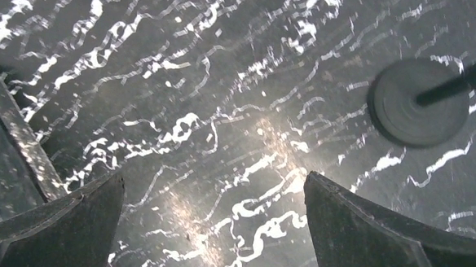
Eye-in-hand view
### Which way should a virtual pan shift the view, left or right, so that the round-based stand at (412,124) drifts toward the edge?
left

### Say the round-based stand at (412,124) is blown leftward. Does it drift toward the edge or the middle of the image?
the middle

